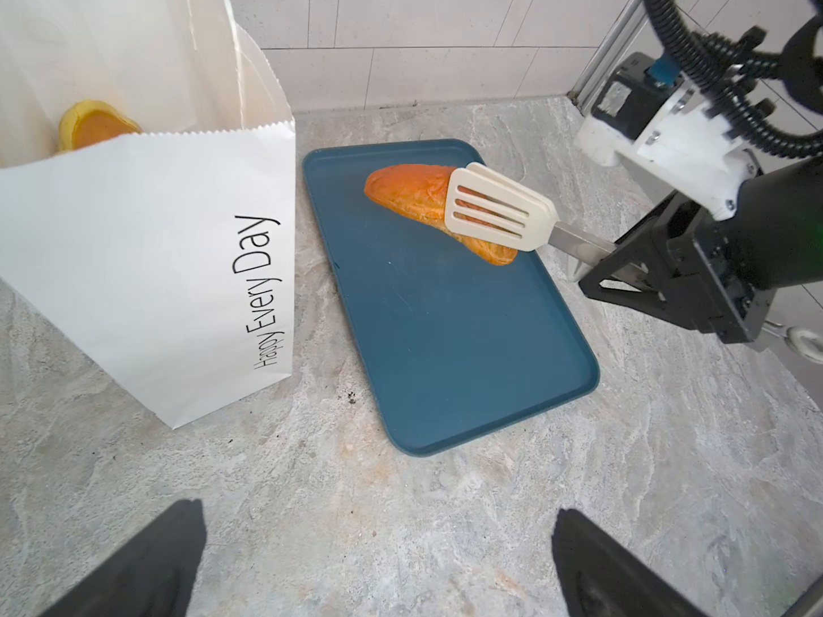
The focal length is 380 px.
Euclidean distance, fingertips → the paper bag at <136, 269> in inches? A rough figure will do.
6 inches

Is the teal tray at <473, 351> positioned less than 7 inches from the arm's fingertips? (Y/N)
N

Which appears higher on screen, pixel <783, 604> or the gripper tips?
the gripper tips

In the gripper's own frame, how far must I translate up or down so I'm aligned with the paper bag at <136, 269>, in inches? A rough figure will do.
up by 1 inch

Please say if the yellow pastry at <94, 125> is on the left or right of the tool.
left

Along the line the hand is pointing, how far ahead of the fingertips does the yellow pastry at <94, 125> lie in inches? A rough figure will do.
9 inches

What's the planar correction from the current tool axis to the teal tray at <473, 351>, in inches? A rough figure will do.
right by 4 inches, then down by 6 inches

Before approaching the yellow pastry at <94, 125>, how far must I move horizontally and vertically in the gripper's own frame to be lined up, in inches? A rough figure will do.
left by 8 inches, then up by 3 inches

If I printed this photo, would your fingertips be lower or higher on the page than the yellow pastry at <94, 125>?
lower

